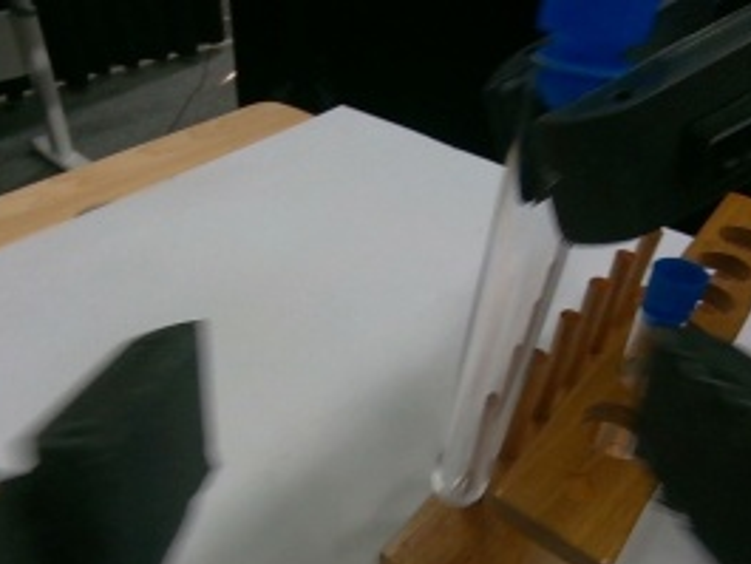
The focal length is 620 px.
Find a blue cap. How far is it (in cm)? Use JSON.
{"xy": [675, 287], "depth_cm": 17.9}
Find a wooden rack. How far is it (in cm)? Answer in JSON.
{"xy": [531, 531], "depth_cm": 16.7}
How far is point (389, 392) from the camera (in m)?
0.31
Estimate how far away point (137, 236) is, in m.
0.40
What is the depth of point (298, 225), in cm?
42.2
